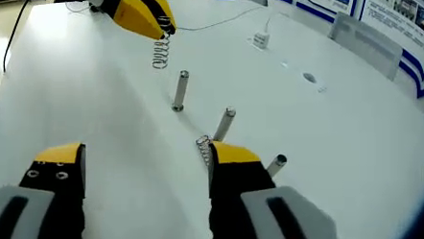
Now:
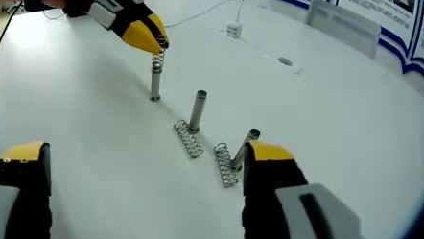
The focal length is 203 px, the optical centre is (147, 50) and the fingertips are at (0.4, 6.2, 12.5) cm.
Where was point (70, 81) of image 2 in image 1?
[87, 78]
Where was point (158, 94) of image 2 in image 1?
[182, 104]
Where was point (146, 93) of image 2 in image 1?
[169, 101]
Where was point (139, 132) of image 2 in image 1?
[158, 144]
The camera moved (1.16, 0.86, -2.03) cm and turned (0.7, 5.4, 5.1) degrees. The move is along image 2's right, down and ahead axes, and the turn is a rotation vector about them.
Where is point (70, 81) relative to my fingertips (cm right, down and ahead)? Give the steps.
In image 1: (87, 78)
Lens distortion: small
Corrected for the turn = (87, 78) rotated by (-0.7, -5.4, -5.1) degrees = (68, 88)
Parallax in y = 88 - 81 = 7 px, too small to triangulate
Estimated depth ≈ 31.4 cm
Right of the camera ≈ -12.7 cm
Down from the camera ≈ 5.0 cm
Offset = (right, down, depth) - fingertips = (-12.7, 5.0, 31.4) - (0.4, 6.2, 12.5) = (-13.1, -1.2, 18.9) cm
Would closing now pinch that exact spot? no
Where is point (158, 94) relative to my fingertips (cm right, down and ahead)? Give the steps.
In image 1: (182, 104)
Lens distortion: small
Corrected for the turn = (182, 104) rotated by (-0.7, -5.4, -5.1) degrees = (167, 104)
Parallax in y = 104 - 94 = 10 px
Pixels from centre = 104 - 50 = 54 px
Depth = (focal length × move down - pixels from centre × move ahead) / parallax = (203 × 0.86 - 54 × (-2.03)) / 10 = (174.58 - (-109.62)) / 10 = 284.2 / 10 = 28.4 cm
Right of the camera = (x - centre x) × depth / focal length = (158 - 147) × 28.4 / 203 = 1.5 cm
Down from the camera = (y - centre y) × depth / focal length = (94 - 50) × 28.4 / 203 = 6.2 cm
Offset = (right, down, depth) - fingertips = (1.5, 6.2, 28.4) - (0.4, 6.2, 12.5) = (1.1, 0.0, 15.9) cm
Would closing now pinch that exact spot? no
